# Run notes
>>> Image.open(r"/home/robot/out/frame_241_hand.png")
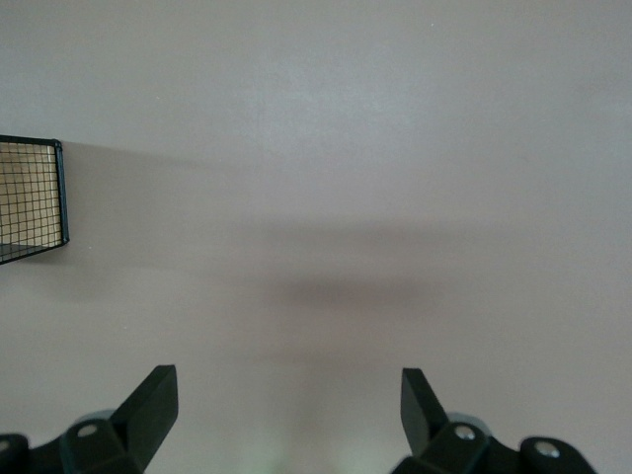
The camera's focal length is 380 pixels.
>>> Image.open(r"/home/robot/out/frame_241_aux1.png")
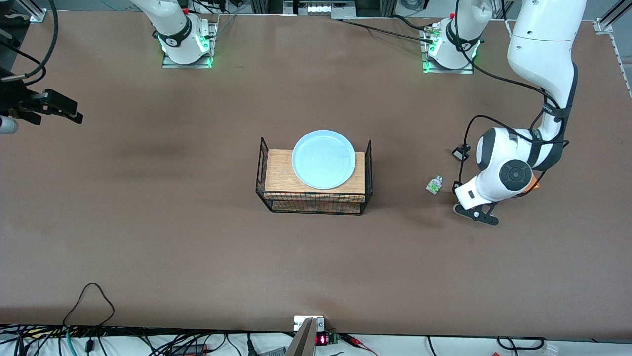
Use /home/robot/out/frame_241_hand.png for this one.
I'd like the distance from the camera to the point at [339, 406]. 24.8 inches
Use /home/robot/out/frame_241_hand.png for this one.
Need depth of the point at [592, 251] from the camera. 21.9 inches
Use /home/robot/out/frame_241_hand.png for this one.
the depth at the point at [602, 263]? 22.0 inches
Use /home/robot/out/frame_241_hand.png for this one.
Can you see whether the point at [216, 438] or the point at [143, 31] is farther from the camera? the point at [216, 438]
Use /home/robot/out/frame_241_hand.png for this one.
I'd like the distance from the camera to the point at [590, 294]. 22.4 inches
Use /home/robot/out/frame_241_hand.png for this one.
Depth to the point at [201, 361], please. 24.6 inches
